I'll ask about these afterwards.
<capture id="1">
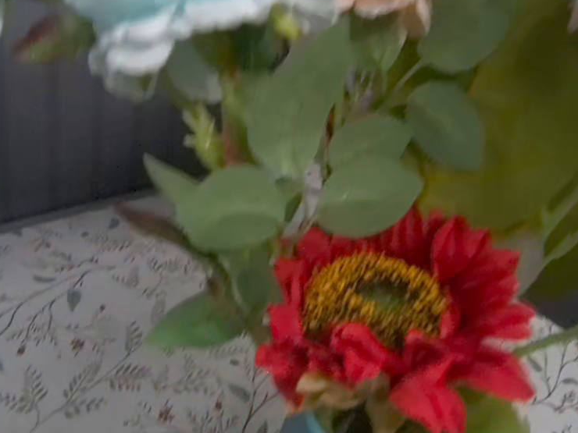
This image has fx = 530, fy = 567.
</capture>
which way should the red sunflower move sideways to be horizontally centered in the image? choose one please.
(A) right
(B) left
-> B
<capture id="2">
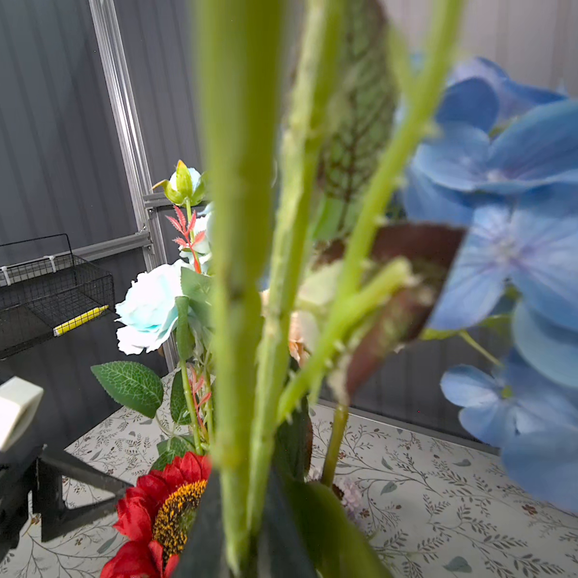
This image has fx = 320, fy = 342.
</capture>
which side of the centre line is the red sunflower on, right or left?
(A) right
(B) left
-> B
